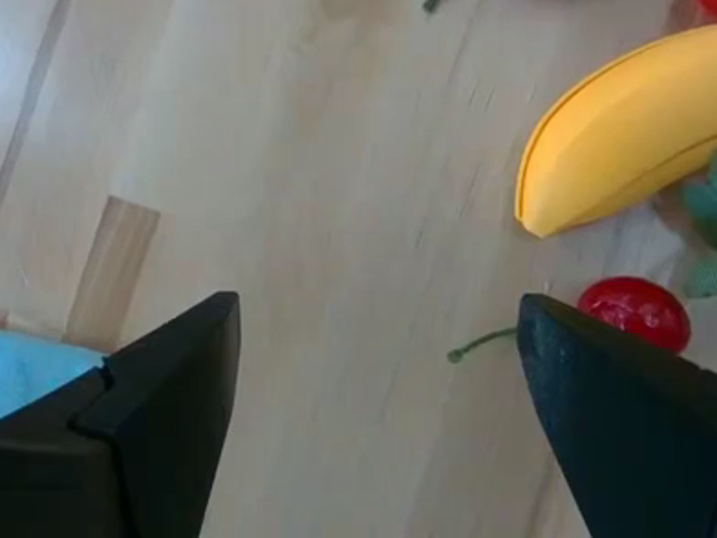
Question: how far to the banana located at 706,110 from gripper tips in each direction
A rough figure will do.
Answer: Right by 80mm, then up by 31mm, then forward by 43mm

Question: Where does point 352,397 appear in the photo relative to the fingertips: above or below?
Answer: Below

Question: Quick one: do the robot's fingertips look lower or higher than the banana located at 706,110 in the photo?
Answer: Lower

